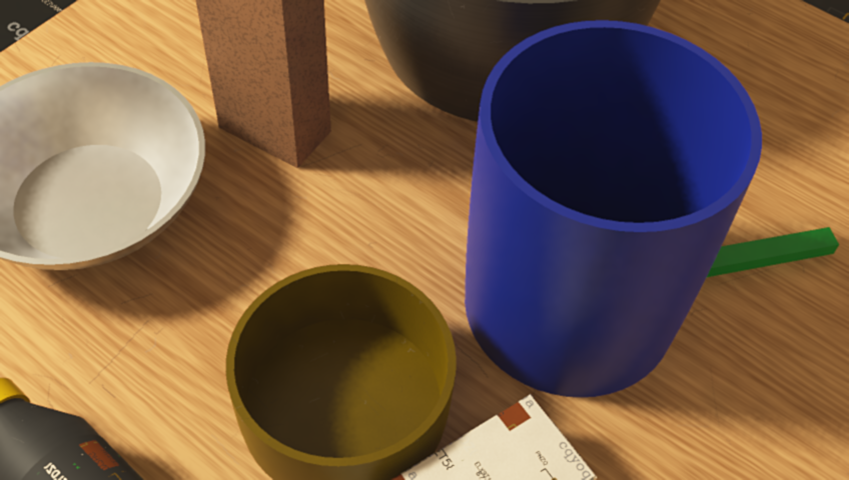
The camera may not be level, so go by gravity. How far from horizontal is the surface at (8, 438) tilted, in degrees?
29
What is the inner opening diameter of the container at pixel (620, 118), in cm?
11.3
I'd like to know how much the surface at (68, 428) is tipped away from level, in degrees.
38
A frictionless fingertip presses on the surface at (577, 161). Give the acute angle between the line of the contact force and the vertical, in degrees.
89
